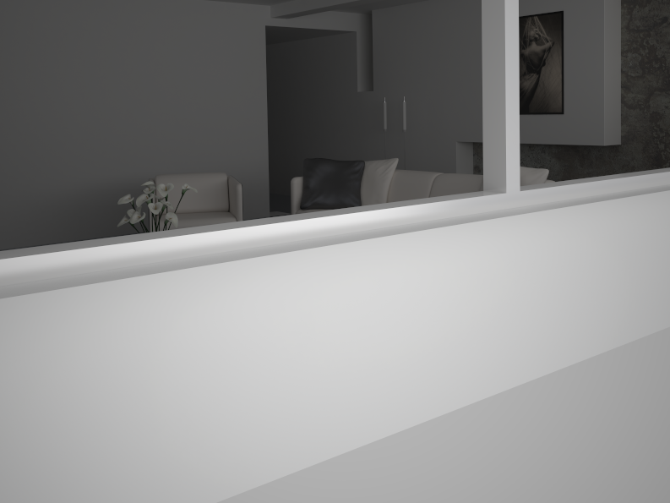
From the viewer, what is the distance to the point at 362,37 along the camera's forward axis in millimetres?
9415

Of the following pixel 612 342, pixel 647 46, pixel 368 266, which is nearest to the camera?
pixel 368 266

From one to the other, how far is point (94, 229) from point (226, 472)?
5.59m

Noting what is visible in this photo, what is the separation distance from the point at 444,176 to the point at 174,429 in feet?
13.6

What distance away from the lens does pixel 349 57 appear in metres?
9.53

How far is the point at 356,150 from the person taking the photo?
31.7ft

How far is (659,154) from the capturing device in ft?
22.1

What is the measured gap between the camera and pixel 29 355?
6.81ft

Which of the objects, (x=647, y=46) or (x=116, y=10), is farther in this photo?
(x=116, y=10)

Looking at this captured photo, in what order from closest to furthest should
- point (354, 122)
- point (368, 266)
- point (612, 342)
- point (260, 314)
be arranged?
1. point (260, 314)
2. point (368, 266)
3. point (612, 342)
4. point (354, 122)

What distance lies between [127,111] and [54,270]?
6.25 m

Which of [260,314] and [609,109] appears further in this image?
[609,109]

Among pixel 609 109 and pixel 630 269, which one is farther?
pixel 609 109

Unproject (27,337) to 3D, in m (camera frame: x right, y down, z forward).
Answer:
(-0.83, 0.23, 2.06)

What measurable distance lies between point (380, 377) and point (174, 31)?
235 inches

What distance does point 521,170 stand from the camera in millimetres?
5445

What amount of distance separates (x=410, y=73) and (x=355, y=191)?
276 centimetres

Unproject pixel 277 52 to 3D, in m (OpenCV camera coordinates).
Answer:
(-0.86, -2.94, 10.80)

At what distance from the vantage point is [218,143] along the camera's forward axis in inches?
329

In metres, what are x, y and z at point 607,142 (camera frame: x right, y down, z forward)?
(2.55, -1.01, 6.87)

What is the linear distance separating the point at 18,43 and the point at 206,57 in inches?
78.7

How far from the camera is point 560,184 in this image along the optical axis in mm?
2993

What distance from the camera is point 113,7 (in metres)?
7.37
